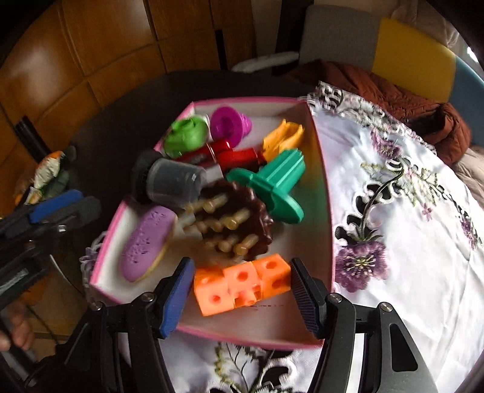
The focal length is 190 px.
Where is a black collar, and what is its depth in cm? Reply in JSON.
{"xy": [142, 177], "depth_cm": 15.0}
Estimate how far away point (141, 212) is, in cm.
17.9
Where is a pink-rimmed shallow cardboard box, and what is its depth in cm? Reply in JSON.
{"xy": [324, 193], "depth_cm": 14.4}
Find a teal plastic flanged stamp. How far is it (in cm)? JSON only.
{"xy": [275, 184], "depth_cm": 14.0}
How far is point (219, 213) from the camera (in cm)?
11.9
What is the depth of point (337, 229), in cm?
15.8
